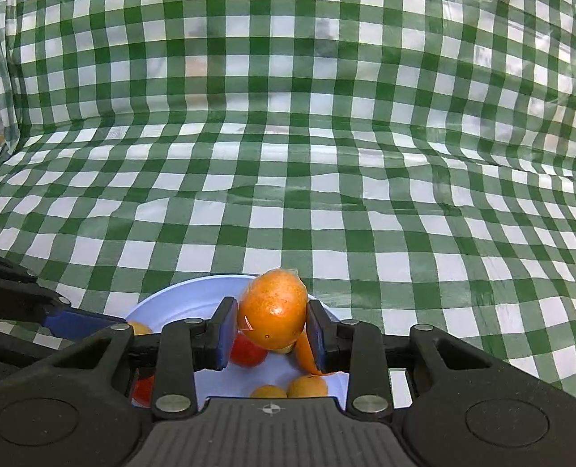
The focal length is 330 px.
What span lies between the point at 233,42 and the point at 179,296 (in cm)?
35.1

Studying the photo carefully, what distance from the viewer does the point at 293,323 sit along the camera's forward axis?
0.428ft

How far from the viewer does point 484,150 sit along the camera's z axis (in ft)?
1.52

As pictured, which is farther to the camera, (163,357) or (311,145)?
(311,145)

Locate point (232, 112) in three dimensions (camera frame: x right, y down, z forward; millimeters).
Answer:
(-79, -177, 464)

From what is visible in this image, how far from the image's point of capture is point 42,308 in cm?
13.4

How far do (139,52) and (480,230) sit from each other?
1.682 feet

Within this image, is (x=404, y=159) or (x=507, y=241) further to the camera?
(x=404, y=159)

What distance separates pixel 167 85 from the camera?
17.05 inches

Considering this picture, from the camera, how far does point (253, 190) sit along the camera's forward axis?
359mm

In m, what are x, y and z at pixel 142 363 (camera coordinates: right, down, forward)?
(-0.041, 0.038, 0.084)

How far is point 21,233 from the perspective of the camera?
0.967 ft

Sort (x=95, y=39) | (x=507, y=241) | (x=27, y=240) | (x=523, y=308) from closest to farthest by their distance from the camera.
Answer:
1. (x=523, y=308)
2. (x=27, y=240)
3. (x=507, y=241)
4. (x=95, y=39)

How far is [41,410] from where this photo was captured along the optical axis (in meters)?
0.04

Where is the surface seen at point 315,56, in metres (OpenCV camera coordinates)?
(0.041, -0.243, 0.415)

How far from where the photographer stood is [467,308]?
27.5 cm

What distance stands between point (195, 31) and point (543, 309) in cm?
54.5

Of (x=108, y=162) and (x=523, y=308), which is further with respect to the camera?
(x=108, y=162)

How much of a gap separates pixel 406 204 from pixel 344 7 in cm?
27.9

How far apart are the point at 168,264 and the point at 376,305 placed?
0.617ft

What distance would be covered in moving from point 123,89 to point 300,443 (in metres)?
0.52

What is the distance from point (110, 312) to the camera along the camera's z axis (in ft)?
0.84

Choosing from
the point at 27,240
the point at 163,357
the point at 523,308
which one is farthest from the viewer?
the point at 27,240
